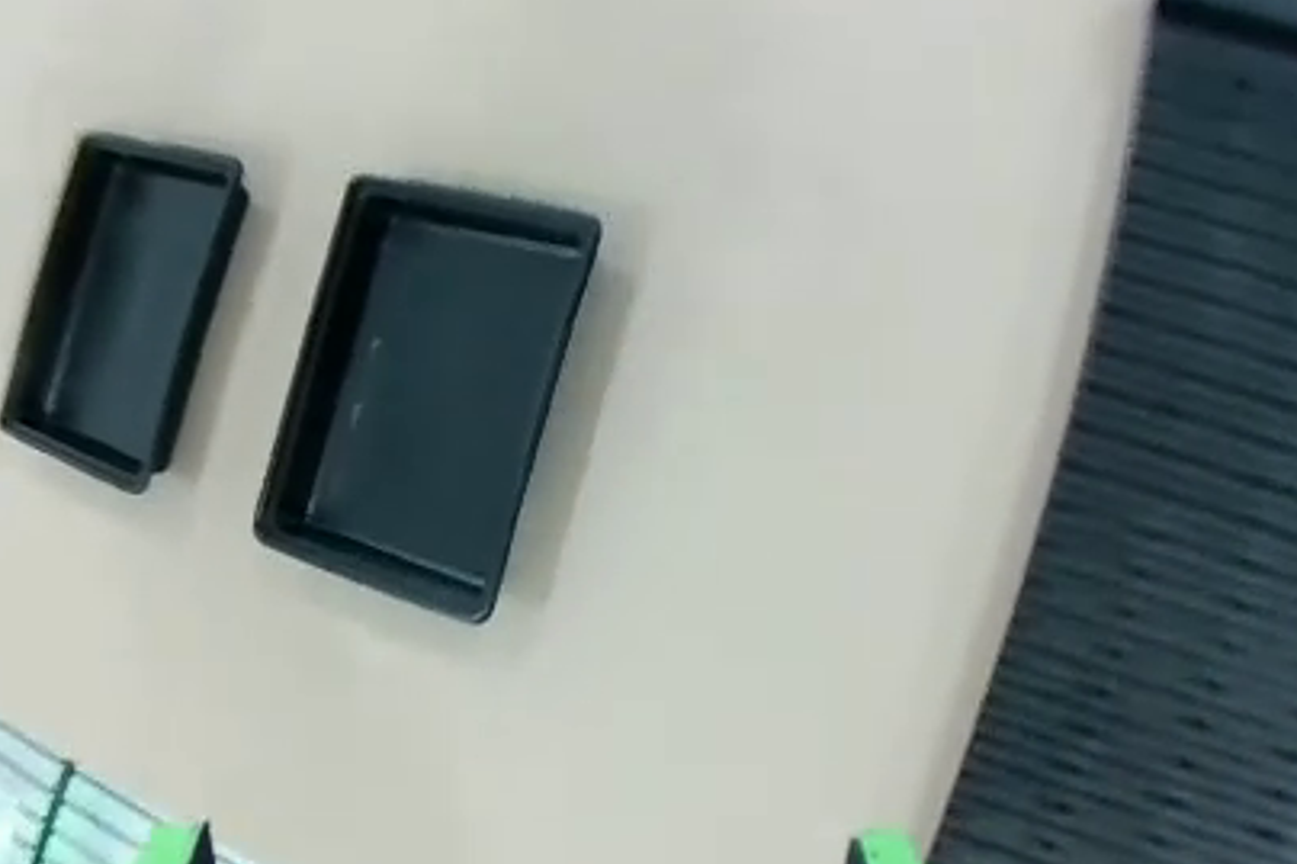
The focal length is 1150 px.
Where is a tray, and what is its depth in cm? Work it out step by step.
Pixel: (451, 290)
Edge pixels: (367, 584), (477, 198)
Size in the image = sqrt((477 - 367)**2 + (584 - 198)**2) = 401 px
Real size ~ 18.7 cm
Distance = focal length * real size / size in the image = 1150 * 18.7 / 401 = 53.6 cm
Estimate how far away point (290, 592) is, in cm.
59.3
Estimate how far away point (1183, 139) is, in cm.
38.1
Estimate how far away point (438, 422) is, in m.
0.551
